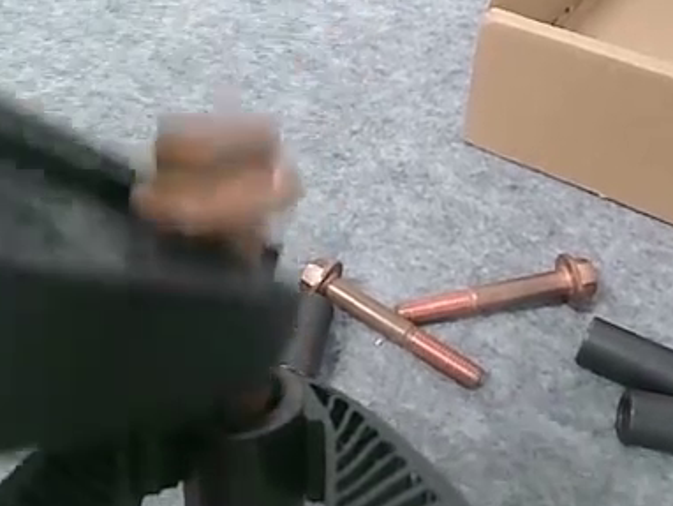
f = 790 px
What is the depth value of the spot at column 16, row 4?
45.0 centimeters
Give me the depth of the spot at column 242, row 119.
38.4 centimeters
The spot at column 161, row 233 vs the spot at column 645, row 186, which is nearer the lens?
the spot at column 161, row 233
